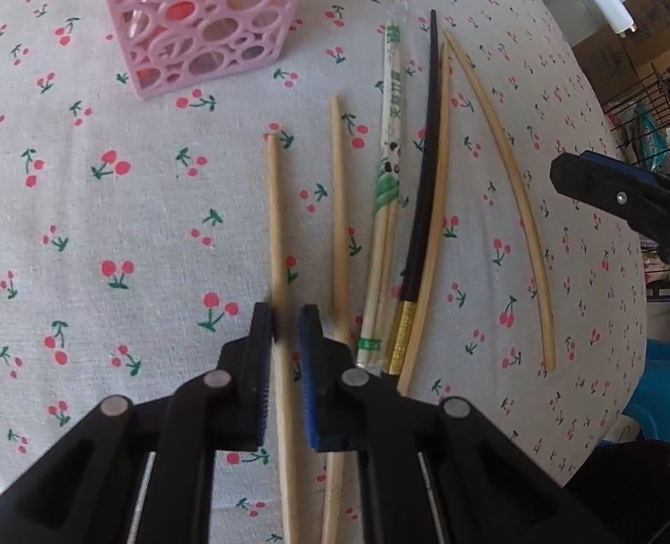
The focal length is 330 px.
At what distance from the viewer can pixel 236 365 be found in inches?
3.55

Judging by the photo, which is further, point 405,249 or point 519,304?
point 519,304

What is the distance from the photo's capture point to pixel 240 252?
4.88 inches

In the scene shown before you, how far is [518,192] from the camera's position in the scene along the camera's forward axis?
176 millimetres

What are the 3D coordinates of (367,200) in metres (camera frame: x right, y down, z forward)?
(0.015, -0.031, 0.144)

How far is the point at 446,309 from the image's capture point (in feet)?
0.51

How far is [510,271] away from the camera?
0.568 ft

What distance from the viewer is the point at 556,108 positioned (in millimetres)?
216

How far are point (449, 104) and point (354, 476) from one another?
0.661 feet

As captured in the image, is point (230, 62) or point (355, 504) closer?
point (230, 62)

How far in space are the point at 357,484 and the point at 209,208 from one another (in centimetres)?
14.3

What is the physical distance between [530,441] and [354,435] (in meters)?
0.19

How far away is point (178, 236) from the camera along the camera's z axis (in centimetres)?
11.6

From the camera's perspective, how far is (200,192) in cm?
11.9

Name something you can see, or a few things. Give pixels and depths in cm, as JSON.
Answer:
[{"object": "outermost bamboo chopstick", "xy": [275, 217], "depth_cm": 12.8}, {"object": "pink basket", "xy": [212, 1], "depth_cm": 7.3}, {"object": "black chopstick", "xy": [425, 173], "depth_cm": 15.3}]

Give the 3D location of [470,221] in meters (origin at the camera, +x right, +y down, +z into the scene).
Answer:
(0.072, -0.025, 0.164)

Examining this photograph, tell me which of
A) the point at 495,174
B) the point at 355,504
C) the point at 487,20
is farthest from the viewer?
the point at 487,20

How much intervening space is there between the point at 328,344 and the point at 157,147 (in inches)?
3.96
